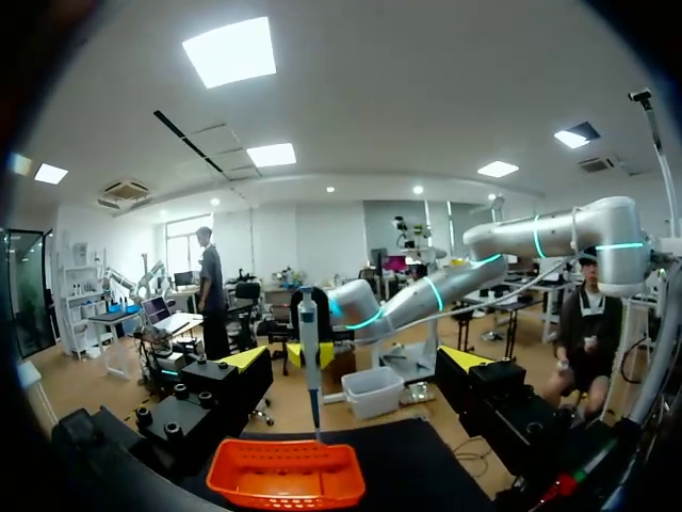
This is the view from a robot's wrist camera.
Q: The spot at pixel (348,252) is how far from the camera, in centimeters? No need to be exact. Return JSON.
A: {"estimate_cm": 518}
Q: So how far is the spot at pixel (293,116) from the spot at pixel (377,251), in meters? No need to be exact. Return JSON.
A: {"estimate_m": 3.76}
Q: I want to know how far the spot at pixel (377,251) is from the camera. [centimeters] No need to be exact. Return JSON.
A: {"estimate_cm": 524}
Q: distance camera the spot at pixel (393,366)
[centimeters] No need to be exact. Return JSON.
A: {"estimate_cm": 207}
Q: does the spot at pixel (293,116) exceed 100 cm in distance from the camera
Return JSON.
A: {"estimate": true}
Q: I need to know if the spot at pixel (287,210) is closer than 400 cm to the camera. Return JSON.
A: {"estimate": false}
